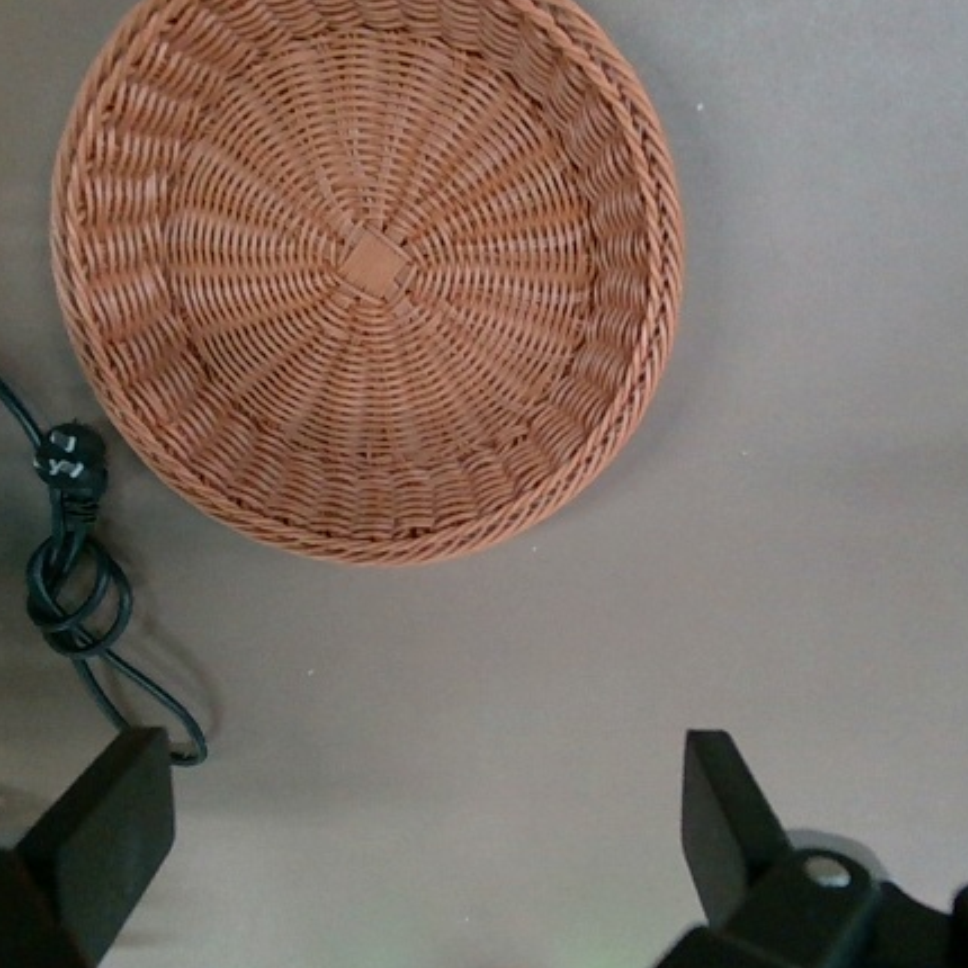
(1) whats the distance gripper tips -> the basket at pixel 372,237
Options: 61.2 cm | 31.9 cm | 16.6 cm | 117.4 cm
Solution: 31.9 cm
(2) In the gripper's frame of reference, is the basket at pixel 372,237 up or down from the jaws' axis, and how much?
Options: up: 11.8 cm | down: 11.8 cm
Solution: up: 11.8 cm
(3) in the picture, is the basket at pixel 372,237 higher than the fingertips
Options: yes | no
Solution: yes
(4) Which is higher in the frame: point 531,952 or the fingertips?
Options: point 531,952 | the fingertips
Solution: the fingertips
